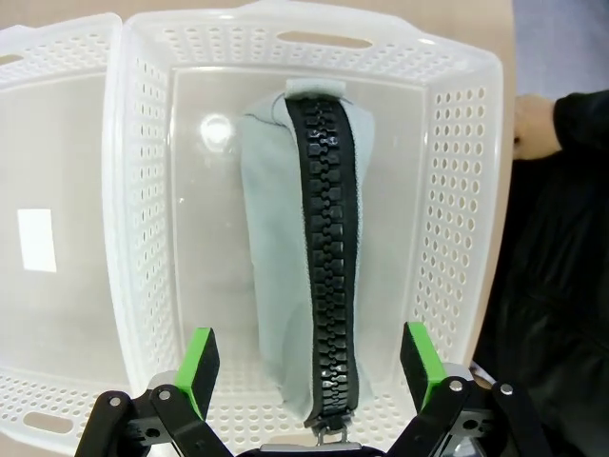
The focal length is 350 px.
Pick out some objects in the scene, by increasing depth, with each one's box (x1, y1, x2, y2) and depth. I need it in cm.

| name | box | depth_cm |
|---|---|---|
| white paper | [17, 209, 56, 272] | 21.2 |
| white plastic basket | [0, 14, 128, 455] | 23.8 |
| white plastic basket | [104, 0, 502, 451] | 24.0 |

